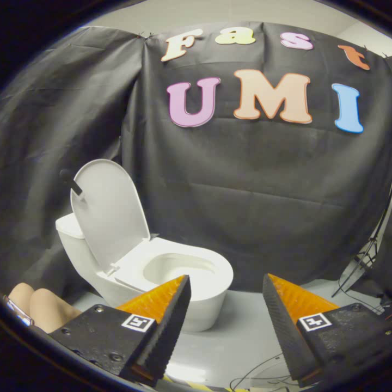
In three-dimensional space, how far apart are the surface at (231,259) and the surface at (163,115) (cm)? Approximately 80.7 centimetres
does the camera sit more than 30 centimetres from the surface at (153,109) Yes
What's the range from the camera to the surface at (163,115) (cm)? Approximately 68.5 centimetres
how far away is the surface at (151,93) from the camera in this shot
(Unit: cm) Approximately 67.2 centimetres
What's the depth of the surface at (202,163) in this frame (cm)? Approximately 67.4 centimetres
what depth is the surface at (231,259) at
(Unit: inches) Approximately 29.9 inches
